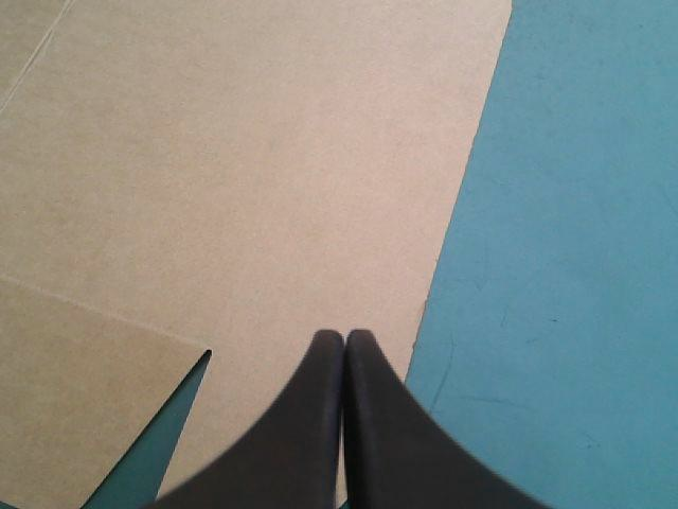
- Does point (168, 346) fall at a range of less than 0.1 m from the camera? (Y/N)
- N
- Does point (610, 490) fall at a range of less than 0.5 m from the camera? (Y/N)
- Y
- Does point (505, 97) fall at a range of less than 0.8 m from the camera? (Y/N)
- Y
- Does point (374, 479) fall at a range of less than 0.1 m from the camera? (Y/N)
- Y
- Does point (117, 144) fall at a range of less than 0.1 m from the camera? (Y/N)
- N
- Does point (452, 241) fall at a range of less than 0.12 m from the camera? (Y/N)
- N
